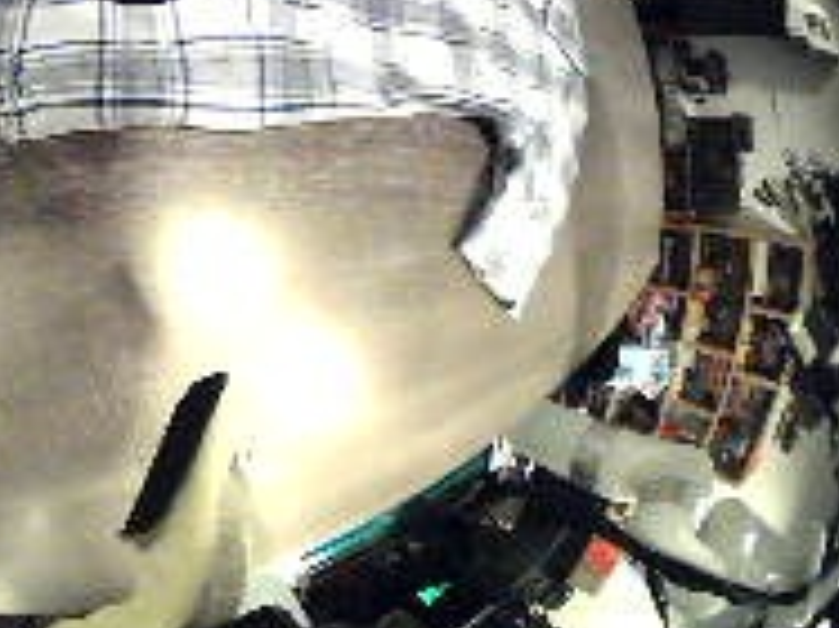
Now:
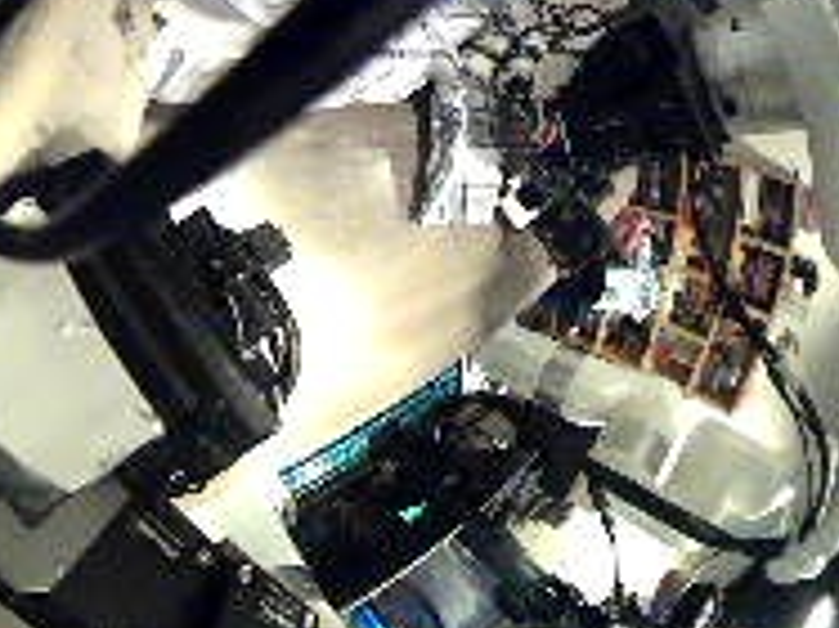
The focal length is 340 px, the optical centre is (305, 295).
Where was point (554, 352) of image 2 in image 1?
[590, 425]
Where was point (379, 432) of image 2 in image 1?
[403, 510]
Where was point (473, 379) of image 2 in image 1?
[501, 457]
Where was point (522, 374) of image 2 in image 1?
[556, 449]
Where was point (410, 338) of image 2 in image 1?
[467, 406]
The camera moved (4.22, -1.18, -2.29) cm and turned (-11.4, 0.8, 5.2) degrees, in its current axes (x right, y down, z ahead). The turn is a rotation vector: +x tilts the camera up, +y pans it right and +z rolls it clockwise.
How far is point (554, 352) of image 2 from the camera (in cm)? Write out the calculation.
In image 1: (590, 425)
Lens distortion: too large to triangulate
Depth ≈ 40.4 cm
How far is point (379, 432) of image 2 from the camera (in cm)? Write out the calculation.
In image 1: (403, 510)
Lens distortion: too large to triangulate
Depth ≈ 45.2 cm
